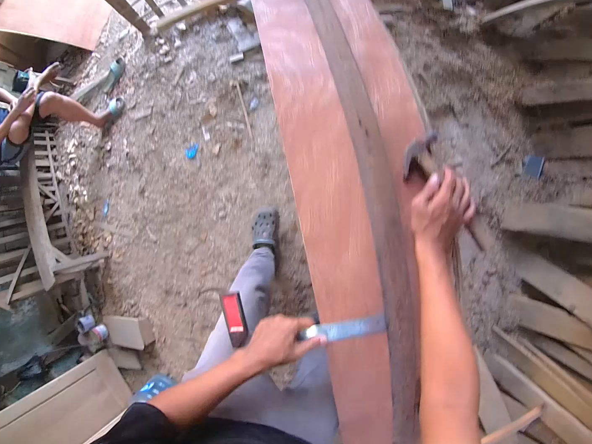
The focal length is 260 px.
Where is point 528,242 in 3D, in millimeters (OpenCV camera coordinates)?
(1290, 111, 978)

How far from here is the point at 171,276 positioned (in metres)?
1.30

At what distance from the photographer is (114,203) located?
136.1 cm

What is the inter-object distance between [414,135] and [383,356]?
0.42 meters

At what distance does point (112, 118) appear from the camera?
4.241 feet

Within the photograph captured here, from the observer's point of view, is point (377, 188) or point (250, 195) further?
point (250, 195)

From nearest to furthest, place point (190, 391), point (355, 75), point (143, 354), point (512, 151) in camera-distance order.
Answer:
point (190, 391) < point (355, 75) < point (512, 151) < point (143, 354)

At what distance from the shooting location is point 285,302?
118.1 centimetres

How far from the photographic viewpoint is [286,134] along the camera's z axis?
1.452 ft

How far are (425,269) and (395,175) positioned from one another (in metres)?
0.17

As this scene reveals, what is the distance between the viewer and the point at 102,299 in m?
1.43

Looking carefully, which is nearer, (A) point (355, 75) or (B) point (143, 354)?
(A) point (355, 75)

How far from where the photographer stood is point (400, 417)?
0.40 m

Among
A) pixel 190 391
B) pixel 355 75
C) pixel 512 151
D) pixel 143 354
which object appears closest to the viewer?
pixel 190 391

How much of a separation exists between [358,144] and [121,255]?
157.2 cm

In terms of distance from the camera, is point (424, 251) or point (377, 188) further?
point (377, 188)

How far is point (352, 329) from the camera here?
43.3 centimetres

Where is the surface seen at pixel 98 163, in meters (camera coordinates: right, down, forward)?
(-1.382, -0.413, 1.375)

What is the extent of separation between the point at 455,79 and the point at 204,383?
5.274ft

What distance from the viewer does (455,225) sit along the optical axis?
1.259ft

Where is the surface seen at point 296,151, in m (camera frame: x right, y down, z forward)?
(0.001, -0.123, 0.440)

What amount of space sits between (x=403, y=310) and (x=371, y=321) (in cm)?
6.3

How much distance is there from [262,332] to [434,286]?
295 mm
